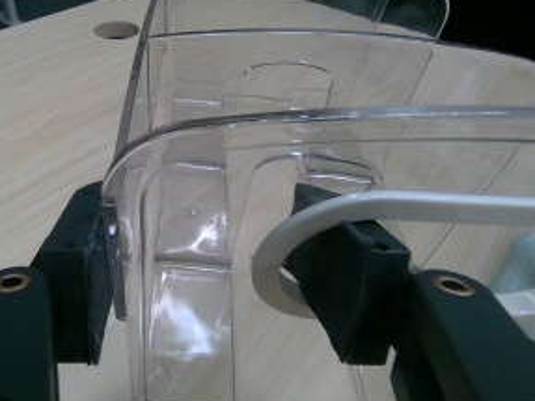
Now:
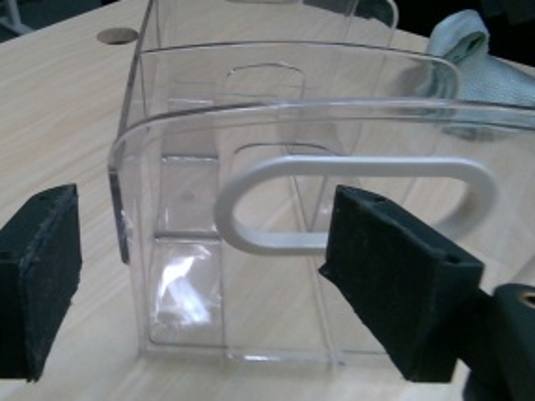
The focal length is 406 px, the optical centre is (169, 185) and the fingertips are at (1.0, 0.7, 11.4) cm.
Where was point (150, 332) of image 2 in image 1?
[145, 390]
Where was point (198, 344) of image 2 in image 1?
out of view
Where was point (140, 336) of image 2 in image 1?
[133, 392]
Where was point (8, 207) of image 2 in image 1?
out of view
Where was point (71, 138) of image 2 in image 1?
[61, 141]
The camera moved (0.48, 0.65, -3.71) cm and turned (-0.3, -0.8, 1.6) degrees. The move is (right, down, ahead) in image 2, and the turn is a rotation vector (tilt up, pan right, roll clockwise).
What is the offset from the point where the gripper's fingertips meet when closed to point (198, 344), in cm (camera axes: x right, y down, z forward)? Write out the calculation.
In image 1: out of view, so can't triangulate
Depth: about 20.9 cm
Right of the camera = (x - centre x) * depth / focal length = (198 - 169) * 20.9 / 406 = 1.5 cm
Down from the camera = (y - centre y) * depth / focal length = (344 - 185) * 20.9 / 406 = 8.2 cm
From the fingertips = (right, down, depth) - fingertips = (1.5, 8.2, 20.9) - (1.0, 0.7, 11.4) = (0.5, 7.5, 9.5) cm
Is that point where the fingertips would close? no
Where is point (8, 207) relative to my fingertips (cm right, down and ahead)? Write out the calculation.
In image 1: out of view, so can't triangulate
Depth: about 27.7 cm
Right of the camera: about -11.1 cm
Down from the camera: about 1.6 cm
From the fingertips = (right, down, depth) - fingertips = (-11.1, 1.6, 27.7) - (1.0, 0.7, 11.4) = (-12.1, 0.9, 16.3) cm
Is that point where the fingertips would close? no
